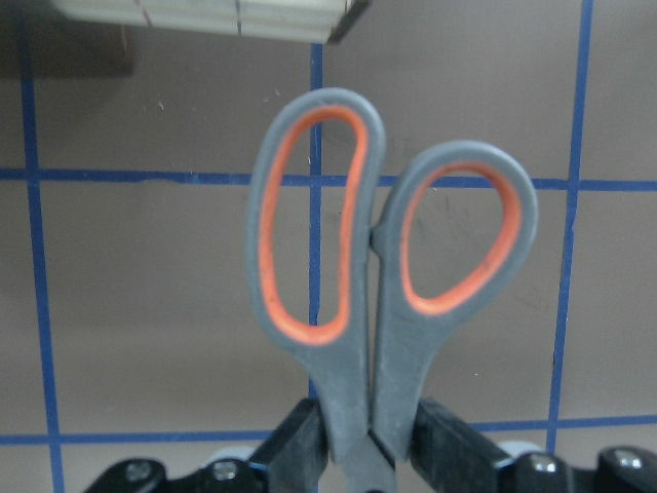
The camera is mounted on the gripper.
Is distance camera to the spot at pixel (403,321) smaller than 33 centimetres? Yep.
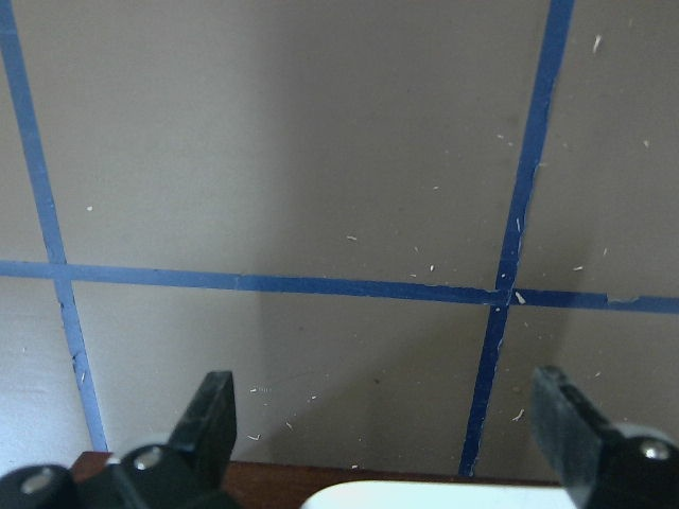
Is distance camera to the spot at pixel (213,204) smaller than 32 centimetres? Yep.
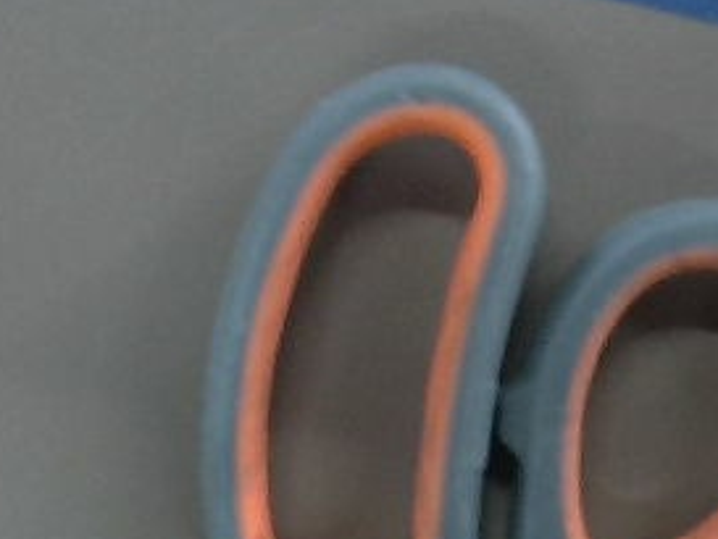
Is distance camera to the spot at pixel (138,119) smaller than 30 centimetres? Yep.
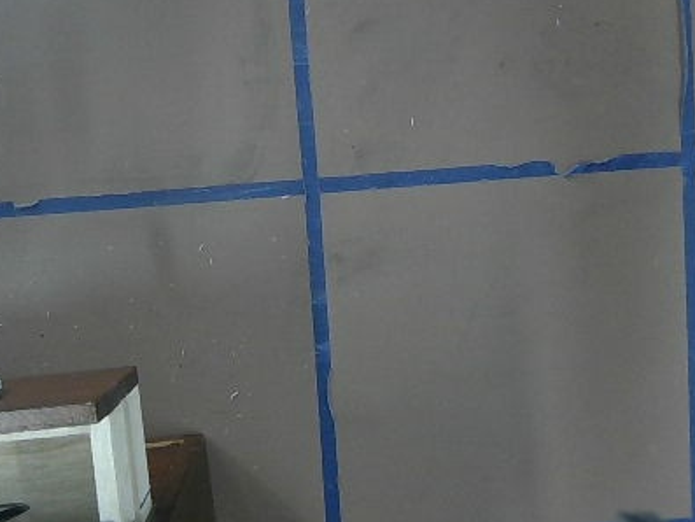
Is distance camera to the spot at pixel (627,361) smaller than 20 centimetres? Nope.
